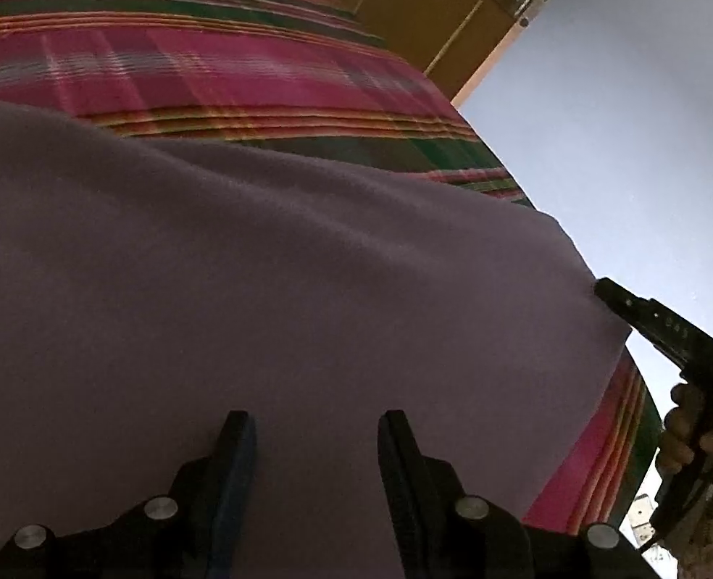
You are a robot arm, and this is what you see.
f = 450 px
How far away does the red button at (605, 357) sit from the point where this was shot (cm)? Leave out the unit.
red button not found
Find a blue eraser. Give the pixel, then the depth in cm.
no blue eraser in view
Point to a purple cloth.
(150, 320)
